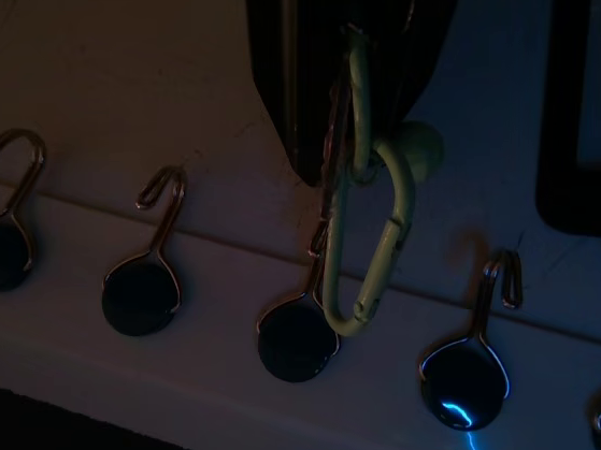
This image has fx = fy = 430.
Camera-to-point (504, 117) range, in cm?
roughly 12 cm
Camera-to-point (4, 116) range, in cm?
roughly 13 cm
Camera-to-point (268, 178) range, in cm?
roughly 12 cm
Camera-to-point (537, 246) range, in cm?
roughly 11 cm
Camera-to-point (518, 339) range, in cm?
roughly 11 cm
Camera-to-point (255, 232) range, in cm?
roughly 12 cm
